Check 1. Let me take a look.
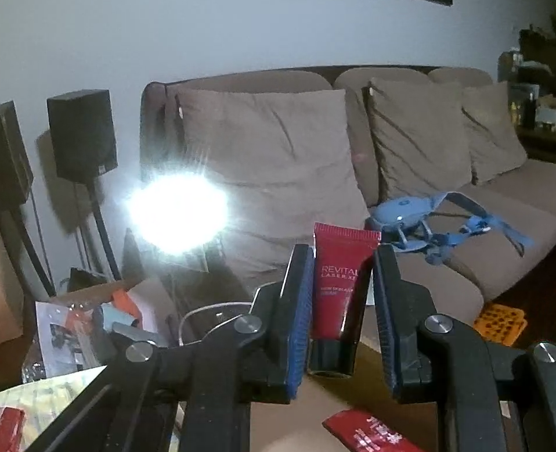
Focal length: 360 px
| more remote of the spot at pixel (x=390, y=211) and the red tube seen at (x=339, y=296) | spot at pixel (x=390, y=211) |
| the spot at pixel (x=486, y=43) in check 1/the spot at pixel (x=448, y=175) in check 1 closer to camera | spot at pixel (x=448, y=175) in check 1 |
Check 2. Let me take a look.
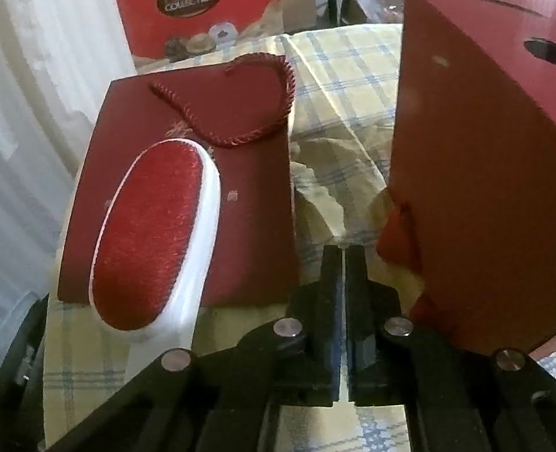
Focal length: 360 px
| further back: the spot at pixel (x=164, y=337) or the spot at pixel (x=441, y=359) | spot at pixel (x=164, y=337) |
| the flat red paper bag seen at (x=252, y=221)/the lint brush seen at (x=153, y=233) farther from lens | flat red paper bag |
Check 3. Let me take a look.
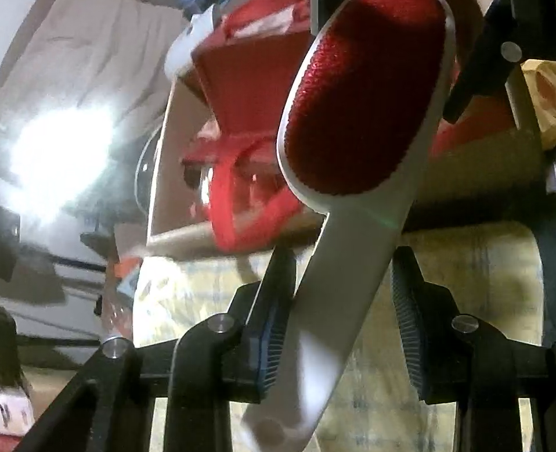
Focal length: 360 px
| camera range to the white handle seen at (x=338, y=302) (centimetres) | 11.4 |
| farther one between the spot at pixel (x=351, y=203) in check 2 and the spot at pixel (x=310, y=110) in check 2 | spot at pixel (x=310, y=110) in check 2 |
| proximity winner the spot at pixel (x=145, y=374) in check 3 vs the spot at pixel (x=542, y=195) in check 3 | spot at pixel (x=145, y=374) in check 3 |
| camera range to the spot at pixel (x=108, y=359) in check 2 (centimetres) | 16.0 |
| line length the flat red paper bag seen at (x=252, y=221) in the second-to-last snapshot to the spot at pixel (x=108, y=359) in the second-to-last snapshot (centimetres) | 10.8 |
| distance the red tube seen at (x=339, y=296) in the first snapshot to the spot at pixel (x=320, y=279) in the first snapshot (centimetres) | 0.9 |
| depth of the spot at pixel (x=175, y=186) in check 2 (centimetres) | 17.0 |
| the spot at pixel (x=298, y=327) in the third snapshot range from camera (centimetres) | 11.4 |
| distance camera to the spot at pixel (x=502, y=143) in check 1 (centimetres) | 147.2 |
